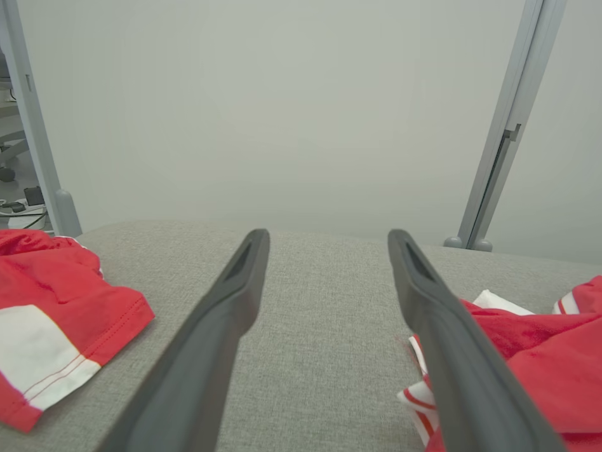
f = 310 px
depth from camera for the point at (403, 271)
Roughly 85 mm from the viewpoint.
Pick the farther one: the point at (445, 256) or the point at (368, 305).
The point at (445, 256), by depth.
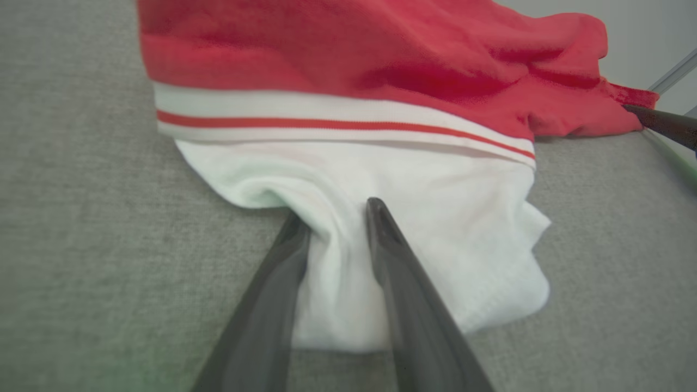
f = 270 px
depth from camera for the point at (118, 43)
Roughly 108 mm from the viewpoint.
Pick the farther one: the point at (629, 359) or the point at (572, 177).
The point at (572, 177), by depth.
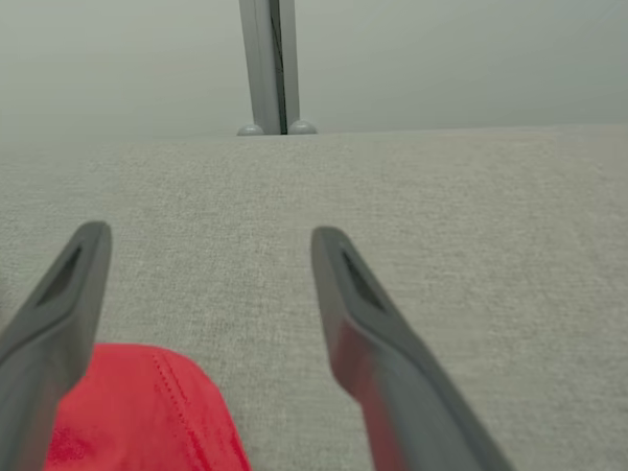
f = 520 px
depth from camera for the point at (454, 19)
Roughly 597 mm from the viewpoint.
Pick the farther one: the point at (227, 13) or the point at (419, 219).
The point at (227, 13), by depth.
